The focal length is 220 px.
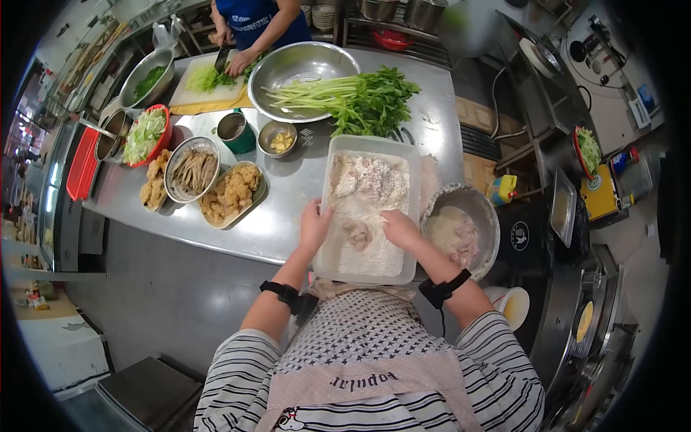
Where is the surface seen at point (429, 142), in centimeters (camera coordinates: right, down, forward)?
(31.2, -22.1, 68.1)

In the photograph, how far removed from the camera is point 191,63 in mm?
673

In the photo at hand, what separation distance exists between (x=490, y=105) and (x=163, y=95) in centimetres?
241.9

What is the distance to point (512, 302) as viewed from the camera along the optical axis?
3.231ft

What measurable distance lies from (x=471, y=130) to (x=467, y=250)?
1444mm

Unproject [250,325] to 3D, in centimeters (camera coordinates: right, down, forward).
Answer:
(-14.8, 20.1, 32.4)

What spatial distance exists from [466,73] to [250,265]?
7.603 ft

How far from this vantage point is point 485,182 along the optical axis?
1.50 metres

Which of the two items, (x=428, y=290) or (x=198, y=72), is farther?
(x=198, y=72)

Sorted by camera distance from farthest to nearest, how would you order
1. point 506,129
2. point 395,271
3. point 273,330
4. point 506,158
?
point 506,129
point 506,158
point 395,271
point 273,330

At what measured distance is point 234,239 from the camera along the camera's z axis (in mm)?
624

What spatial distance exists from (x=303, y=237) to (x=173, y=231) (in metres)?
0.53

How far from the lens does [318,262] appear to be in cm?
57.1

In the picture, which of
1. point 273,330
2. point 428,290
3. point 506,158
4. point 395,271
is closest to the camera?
point 273,330

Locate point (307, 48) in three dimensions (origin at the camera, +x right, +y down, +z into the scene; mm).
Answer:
(-98, -530, 592)

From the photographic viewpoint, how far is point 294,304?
405 mm

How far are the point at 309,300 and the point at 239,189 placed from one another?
35.8 cm

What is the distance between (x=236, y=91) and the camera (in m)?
0.67

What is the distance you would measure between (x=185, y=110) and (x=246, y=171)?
0.45 meters

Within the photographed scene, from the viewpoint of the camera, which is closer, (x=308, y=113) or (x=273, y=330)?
(x=273, y=330)

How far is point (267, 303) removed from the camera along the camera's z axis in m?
0.35

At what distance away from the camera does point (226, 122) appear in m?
0.55

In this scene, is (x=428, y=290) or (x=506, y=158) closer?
(x=428, y=290)
